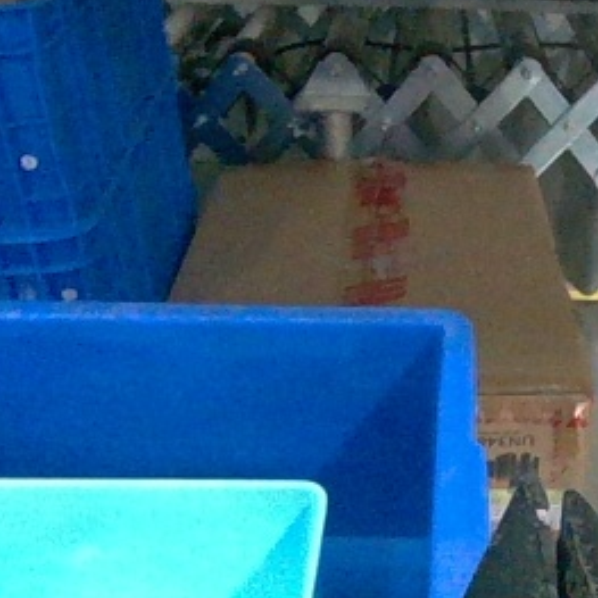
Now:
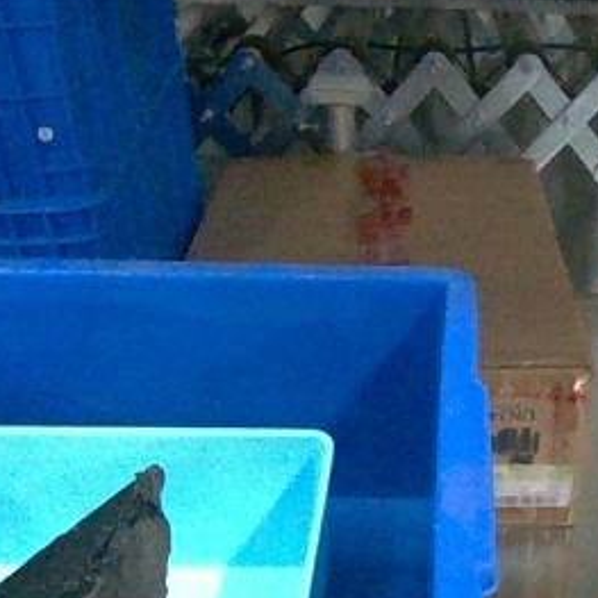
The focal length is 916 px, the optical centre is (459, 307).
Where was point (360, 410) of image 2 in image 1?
[354, 450]
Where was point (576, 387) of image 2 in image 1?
[576, 413]
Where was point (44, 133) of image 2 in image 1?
[27, 161]
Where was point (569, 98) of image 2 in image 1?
[569, 103]
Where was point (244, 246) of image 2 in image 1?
[237, 262]
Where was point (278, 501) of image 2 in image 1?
[272, 550]
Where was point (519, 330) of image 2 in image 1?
[518, 352]
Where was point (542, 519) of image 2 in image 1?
hidden
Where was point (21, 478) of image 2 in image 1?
[6, 530]
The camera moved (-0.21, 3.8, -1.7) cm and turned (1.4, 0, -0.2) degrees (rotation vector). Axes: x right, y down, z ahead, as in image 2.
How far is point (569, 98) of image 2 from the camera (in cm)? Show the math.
Match in image 1: (569, 103)
Lens distortion: small
Corrected for the turn = (569, 103) rotated by (-1.4, 0, 0.2) degrees = (569, 127)
Parallax in y = 127 - 98 = 29 px
Pixels from centre = 127 - 307 = -180 px
Depth = (focal length · move down - pixels from centre · move ahead) / parallax = (916 · 3.8 - (-180) · (-1.7)) / 29 = (3480.8 - 306) / 29 = 3174.8 / 29 = 109.5 cm
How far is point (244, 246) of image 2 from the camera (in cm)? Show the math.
Match in image 1: (237, 262)
Lens distortion: small
Corrected for the turn = (237, 262) rotated by (-1.4, 0, 0.2) degrees = (237, 284)
Parallax in y = 284 - 246 = 38 px
Pixels from centre = 284 - 307 = -23 px
Depth = (focal length · move down - pixels from centre · move ahead) / parallax = (916 · 3.8 - (-23) · (-1.7)) / 38 = (3480.8 - 39.1) / 38 = 3441.7 / 38 = 90.6 cm
